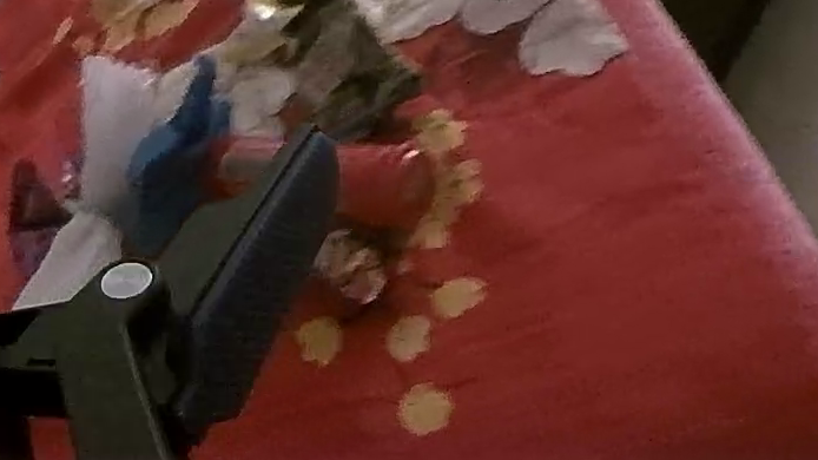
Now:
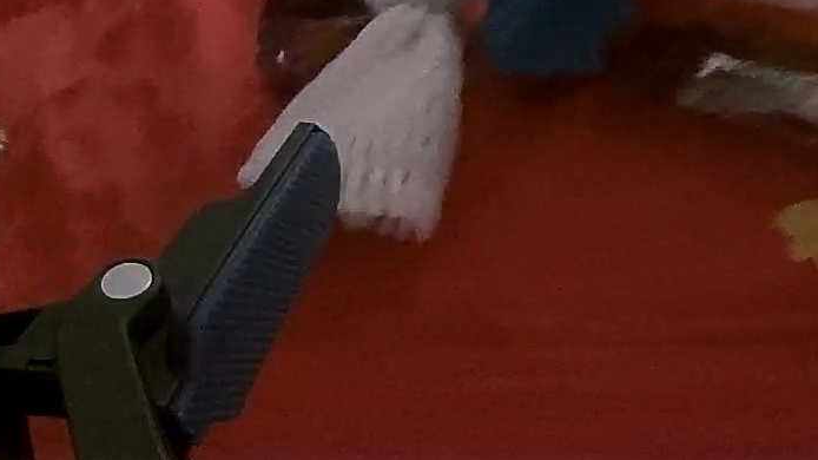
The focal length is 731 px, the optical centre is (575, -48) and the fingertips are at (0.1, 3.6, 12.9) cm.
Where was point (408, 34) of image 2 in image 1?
[84, 232]
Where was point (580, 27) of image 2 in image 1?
[160, 219]
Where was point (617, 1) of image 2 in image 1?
[184, 197]
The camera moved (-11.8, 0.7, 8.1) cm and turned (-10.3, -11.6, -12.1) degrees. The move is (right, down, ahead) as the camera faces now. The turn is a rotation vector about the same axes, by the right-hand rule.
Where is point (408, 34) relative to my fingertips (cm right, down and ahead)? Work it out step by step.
In image 1: (84, 232)
Lens distortion: too large to triangulate
Depth ~ 20.4 cm
Right of the camera ~ -4.8 cm
Down from the camera ~ 2.4 cm
Offset = (right, down, depth) - fingertips = (-4.8, 2.4, 20.4) - (0.1, 3.6, 12.9) = (-4.9, -1.2, 7.5) cm
Between the fingers? no
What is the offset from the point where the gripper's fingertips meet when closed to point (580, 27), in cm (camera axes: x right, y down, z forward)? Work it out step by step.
In image 1: (160, 219)
Lens distortion: too large to triangulate
Depth ~ 18.7 cm
Right of the camera = (x - centre x) * depth / focal length = (580 - 575) * 18.7 / 731 = 0.1 cm
Down from the camera = (y - centre y) * depth / focal length = (27 - (-48)) * 18.7 / 731 = 1.9 cm
Offset = (right, down, depth) - fingertips = (0.1, 1.9, 18.7) - (0.1, 3.6, 12.9) = (0.0, -1.7, 5.8) cm
Between the fingers? no
